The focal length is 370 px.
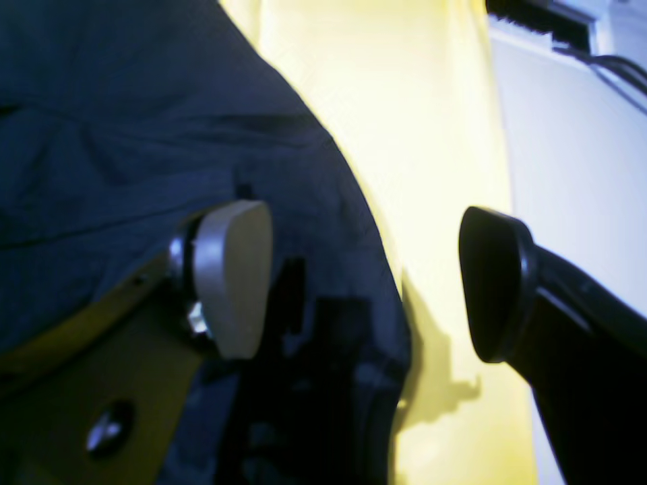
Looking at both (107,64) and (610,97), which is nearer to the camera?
(107,64)

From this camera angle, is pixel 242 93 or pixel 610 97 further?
pixel 610 97

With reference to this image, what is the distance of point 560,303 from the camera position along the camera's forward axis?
6.7 centimetres

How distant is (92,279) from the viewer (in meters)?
0.202

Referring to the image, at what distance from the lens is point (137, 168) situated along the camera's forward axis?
22.0 centimetres

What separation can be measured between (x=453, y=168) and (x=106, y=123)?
0.232 metres

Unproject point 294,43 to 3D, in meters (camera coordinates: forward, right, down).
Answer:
(0.265, -0.020, -0.141)

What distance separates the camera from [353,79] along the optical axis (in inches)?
10.75

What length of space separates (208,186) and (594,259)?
1.059ft

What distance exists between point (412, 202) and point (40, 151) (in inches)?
8.70

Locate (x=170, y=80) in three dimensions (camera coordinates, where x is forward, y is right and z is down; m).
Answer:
(0.235, -0.092, -0.099)

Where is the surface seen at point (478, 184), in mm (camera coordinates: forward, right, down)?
(284, 124, -46)

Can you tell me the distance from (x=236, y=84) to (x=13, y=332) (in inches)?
7.09

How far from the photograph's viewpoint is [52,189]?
0.208 m

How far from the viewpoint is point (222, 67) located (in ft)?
0.804

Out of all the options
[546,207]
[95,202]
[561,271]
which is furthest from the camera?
[546,207]

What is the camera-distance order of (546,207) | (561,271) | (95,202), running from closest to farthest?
(561,271) → (95,202) → (546,207)

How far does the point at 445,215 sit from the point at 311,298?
0.397 ft

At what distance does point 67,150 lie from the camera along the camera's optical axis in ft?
0.702

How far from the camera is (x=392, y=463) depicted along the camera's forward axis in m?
0.218

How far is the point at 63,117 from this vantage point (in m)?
0.216

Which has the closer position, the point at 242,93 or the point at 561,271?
the point at 561,271

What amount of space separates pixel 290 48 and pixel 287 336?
0.197 m
